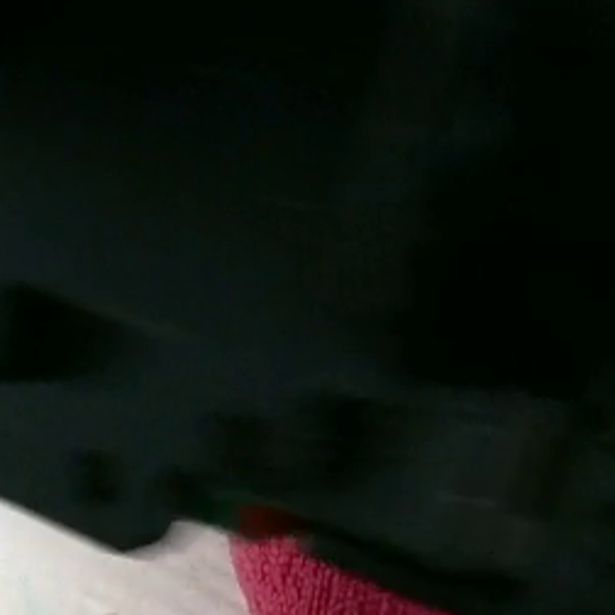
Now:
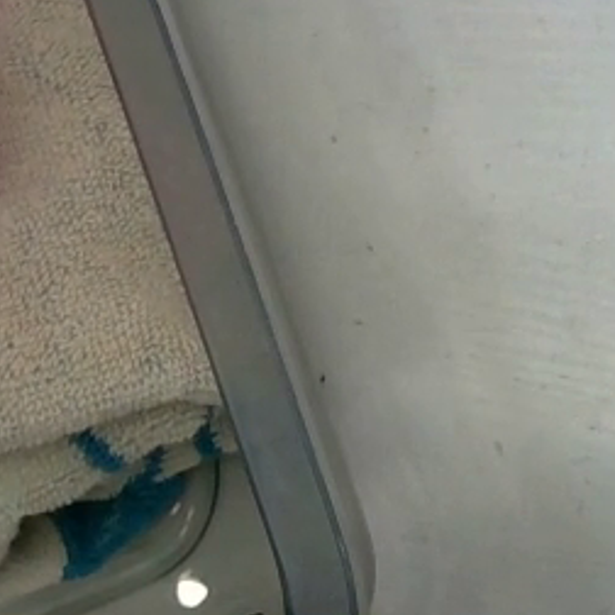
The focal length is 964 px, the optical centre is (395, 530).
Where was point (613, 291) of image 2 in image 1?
out of view
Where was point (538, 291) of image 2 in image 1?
out of view
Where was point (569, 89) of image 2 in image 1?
out of view
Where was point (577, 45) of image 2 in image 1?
out of view
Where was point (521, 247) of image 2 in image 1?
out of view
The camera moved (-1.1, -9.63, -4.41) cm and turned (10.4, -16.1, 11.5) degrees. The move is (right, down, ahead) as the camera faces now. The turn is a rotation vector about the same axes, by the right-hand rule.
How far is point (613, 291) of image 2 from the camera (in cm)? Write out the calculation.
Same point in image 1: out of view, so can't triangulate
Depth ≈ 20.7 cm
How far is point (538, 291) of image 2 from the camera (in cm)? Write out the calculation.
Same point in image 1: out of view, so can't triangulate
Depth ≈ 21.3 cm
